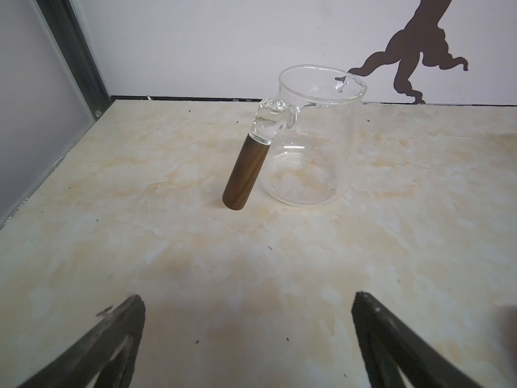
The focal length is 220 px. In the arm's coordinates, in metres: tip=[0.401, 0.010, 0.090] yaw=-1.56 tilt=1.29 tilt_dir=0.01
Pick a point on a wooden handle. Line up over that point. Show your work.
Wooden handle: pixel (253, 152)
Spot straight below the gripper: (244, 355)
Gap right in the picture: about 0.007 m
Gap up in the picture: about 0.106 m
Picture right, in the arm's axes = (cos(yaw), sin(yaw)) = (cos(-1.56), sin(-1.56)) = (0.011, -1.000)
Picture up, in the arm's axes = (-sin(yaw), cos(yaw)) = (1.000, 0.011)
Move = gap right * picture right + gap up * picture up = 0.007 * (0.011, -1.000) + 0.106 * (1.000, 0.011) = (0.106, -0.006) m
Goal = tip + move = (0.401, 0.010) + (0.106, -0.006) = (0.507, 0.004) m
Length of the move = sqrt(0.106^2 + (-0.006)^2) = 0.106 m
Lined up before moving (within 0.02 m)? 0.106 >= 0.02, so no
